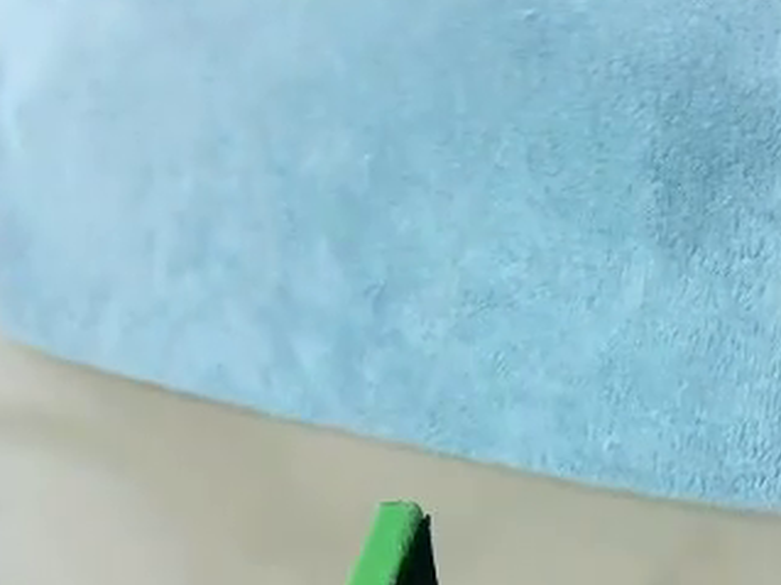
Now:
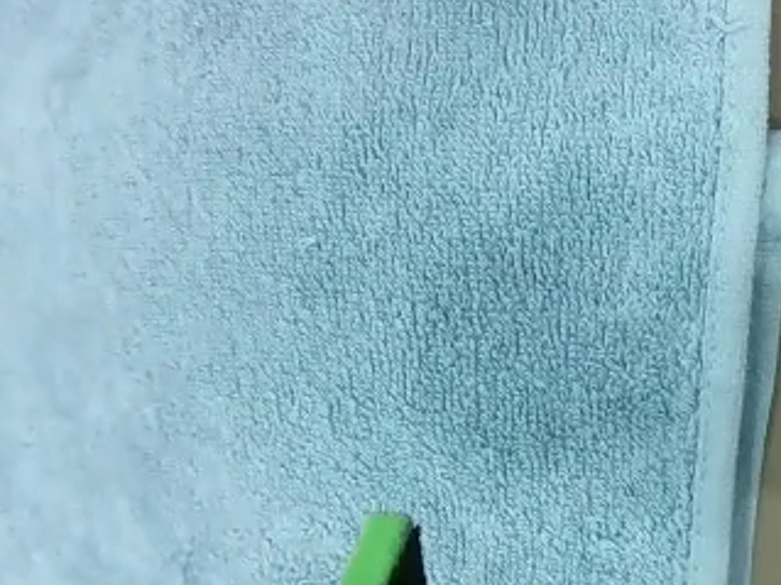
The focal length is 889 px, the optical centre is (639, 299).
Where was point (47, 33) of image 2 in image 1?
out of view
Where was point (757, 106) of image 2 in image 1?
out of view
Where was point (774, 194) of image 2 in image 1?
out of view
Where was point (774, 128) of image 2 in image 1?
out of view
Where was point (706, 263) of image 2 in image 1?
out of view
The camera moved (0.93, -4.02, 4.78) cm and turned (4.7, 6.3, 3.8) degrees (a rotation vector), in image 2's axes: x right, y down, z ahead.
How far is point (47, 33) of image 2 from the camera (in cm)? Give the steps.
In image 1: out of view, so can't triangulate
Depth by eye ≈ 17.3 cm
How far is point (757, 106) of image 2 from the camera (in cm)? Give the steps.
In image 1: out of view, so can't triangulate
Depth by eye ≈ 14.4 cm
